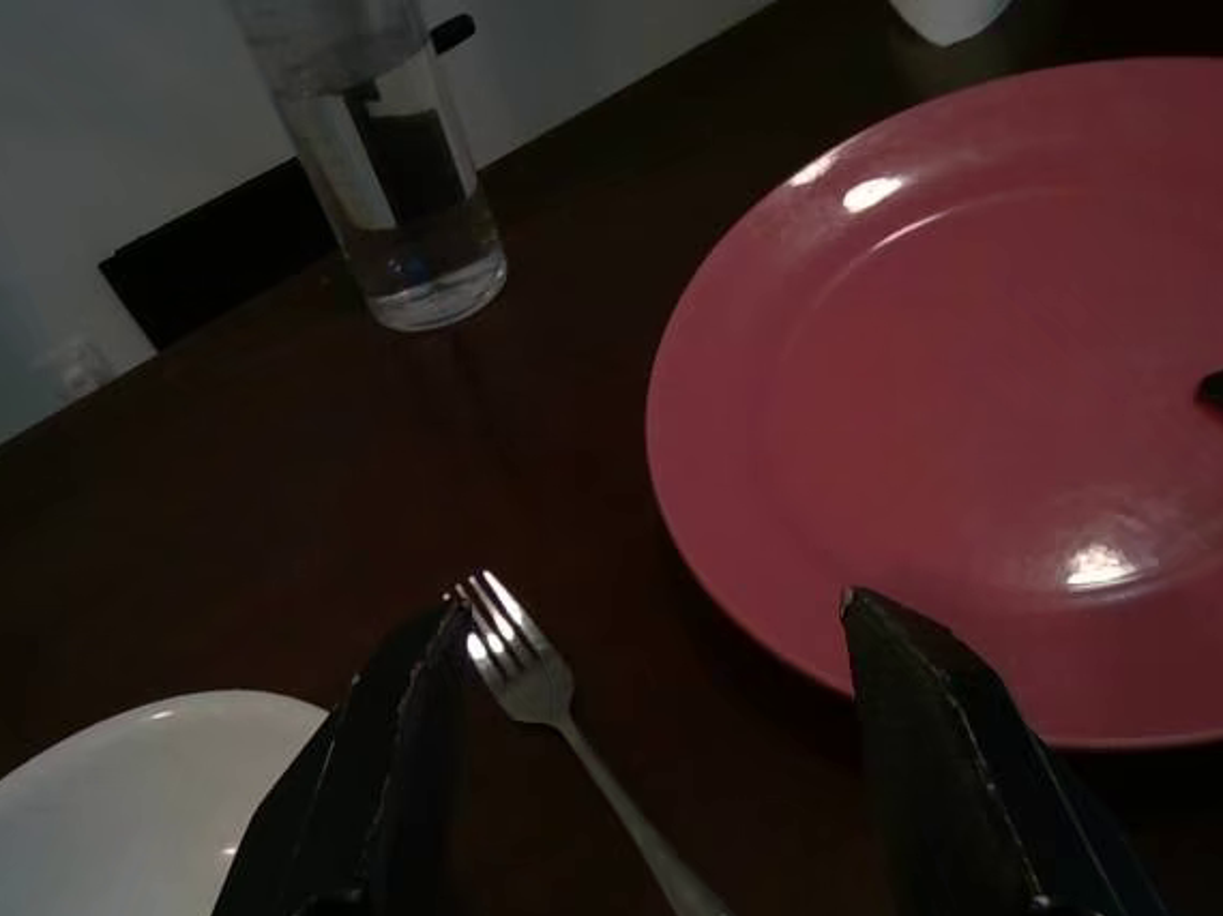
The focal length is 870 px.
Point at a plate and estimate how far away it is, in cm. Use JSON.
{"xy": [930, 365], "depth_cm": 25.3}
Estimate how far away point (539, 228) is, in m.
0.440
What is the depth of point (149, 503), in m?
0.371
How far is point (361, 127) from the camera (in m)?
0.340
